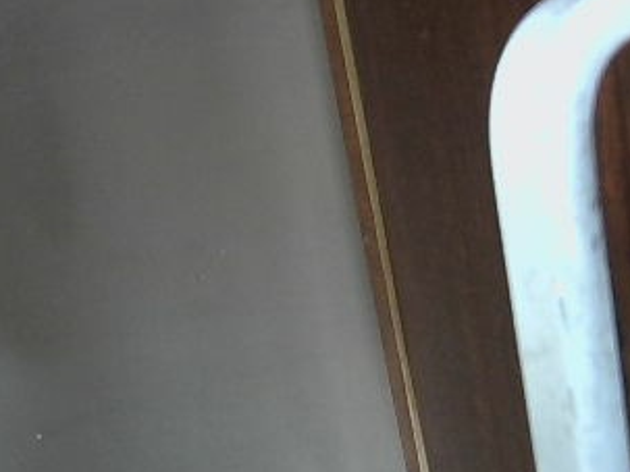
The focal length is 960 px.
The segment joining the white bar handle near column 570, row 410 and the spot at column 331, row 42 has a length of 16.3 centimetres.
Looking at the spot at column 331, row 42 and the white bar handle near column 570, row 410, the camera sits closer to the white bar handle near column 570, row 410.
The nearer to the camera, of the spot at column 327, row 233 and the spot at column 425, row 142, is the spot at column 425, row 142.
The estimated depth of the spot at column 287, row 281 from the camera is 26.9 centimetres.
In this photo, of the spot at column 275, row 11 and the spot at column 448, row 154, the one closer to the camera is the spot at column 448, row 154.
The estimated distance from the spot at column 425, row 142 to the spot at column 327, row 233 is 5.3 centimetres.
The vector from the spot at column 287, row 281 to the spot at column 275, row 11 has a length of 7.3 centimetres.
